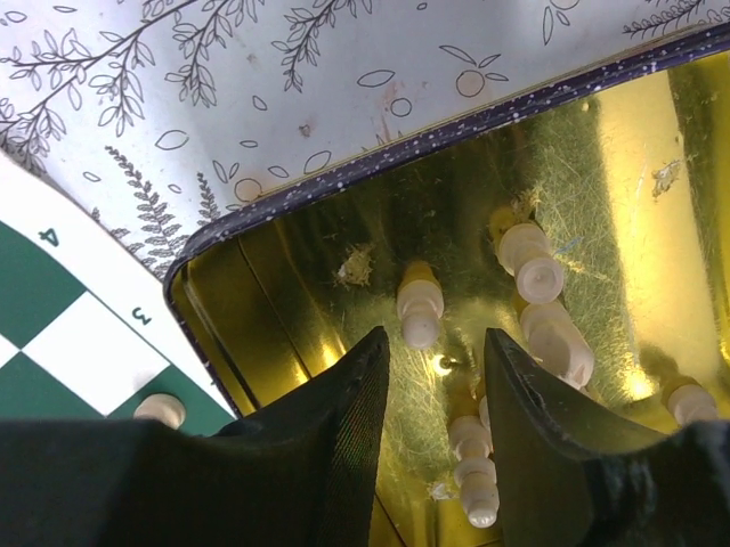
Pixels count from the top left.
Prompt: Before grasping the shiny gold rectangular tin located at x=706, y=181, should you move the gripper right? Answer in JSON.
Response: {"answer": true}

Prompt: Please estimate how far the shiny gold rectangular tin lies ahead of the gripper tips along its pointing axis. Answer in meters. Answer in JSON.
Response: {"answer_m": 0.045}

